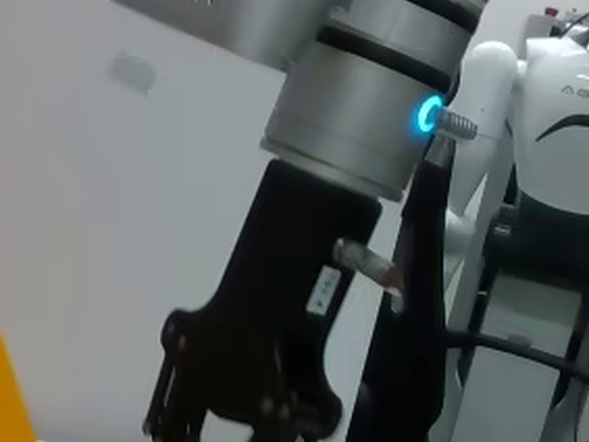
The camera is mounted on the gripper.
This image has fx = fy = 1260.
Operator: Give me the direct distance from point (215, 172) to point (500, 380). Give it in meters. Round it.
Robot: 1.85 meters
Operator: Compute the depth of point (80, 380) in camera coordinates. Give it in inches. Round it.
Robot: 36 inches
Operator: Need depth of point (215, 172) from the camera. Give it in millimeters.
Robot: 880 millimeters
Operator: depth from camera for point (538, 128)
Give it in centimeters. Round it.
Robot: 244 centimeters
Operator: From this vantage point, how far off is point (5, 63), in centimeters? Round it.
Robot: 88 centimeters
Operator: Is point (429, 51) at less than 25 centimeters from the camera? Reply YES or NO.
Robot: NO
